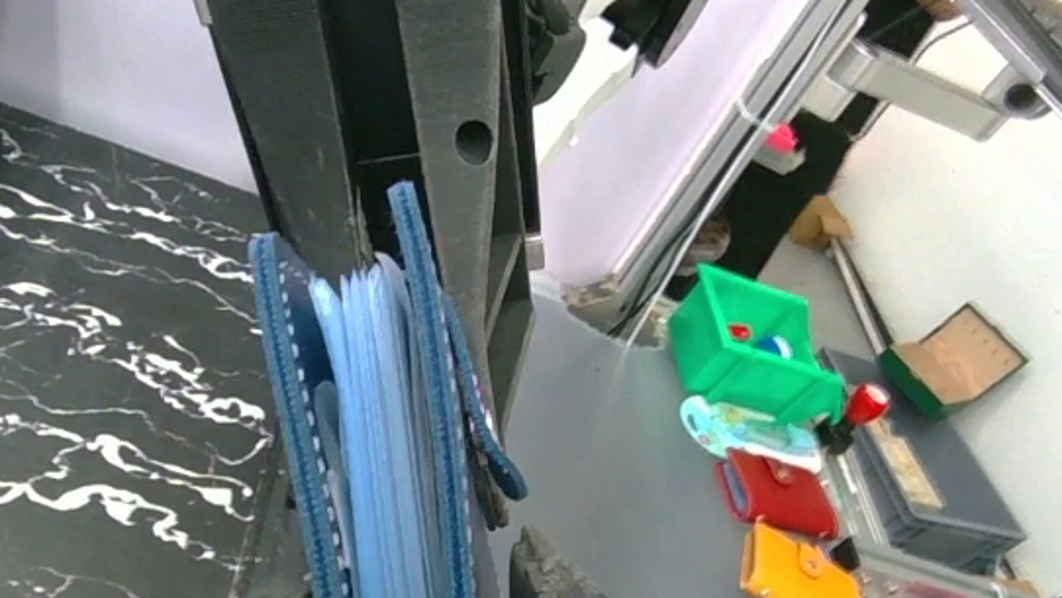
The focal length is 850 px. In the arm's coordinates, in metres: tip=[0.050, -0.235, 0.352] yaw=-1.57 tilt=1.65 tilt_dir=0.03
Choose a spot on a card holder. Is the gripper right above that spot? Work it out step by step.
Card holder: at (383, 406)
Spot straight below the gripper: below the picture
Error right in the picture ≈ -0.021 m
Error up in the picture ≈ -0.012 m (measured in the arm's xy plane; from this camera angle, the point appears above the landing spot)
Picture right, in the arm's axes = (cos(yaw), sin(yaw)) = (cos(-1.57), sin(-1.57)) = (0.001, -1.000)
Picture up, in the arm's axes = (-sin(yaw), cos(yaw)) = (1.000, 0.001)
Move = error right · picture right + error up · picture up = -0.021 · (0.001, -1.000) + (-0.012) · (1.000, 0.001) = (-0.012, 0.021) m
New position = tip + move = (0.050, -0.235) + (-0.012, 0.021) = (0.038, -0.214) m
Length of the move = √((-0.012)² + 0.021²) = 0.024 m
Lined up (within 0.02 m)? 0.024 ≥ 0.02, so no
